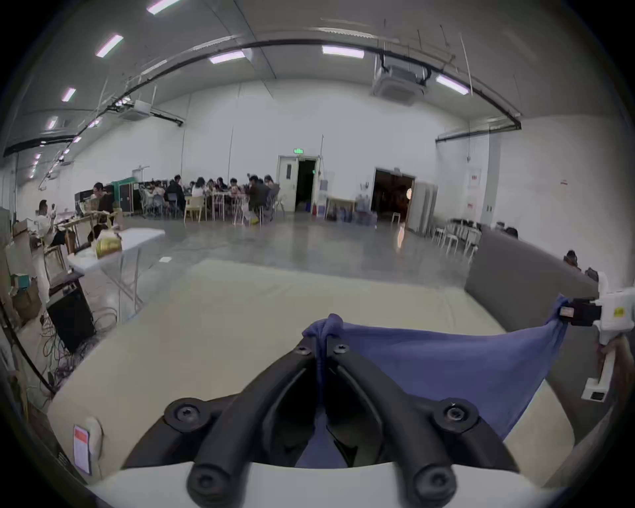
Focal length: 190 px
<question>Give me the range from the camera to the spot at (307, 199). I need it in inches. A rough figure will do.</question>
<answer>271 in.</answer>
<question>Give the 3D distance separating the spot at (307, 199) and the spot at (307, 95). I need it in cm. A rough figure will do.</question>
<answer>405 cm.</answer>
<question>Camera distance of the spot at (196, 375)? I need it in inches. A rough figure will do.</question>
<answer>17 in.</answer>
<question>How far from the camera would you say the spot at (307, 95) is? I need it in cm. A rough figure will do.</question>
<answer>521 cm.</answer>
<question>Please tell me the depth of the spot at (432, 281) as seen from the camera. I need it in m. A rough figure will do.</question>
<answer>2.66 m.</answer>
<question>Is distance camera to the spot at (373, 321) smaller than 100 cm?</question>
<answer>Yes.</answer>
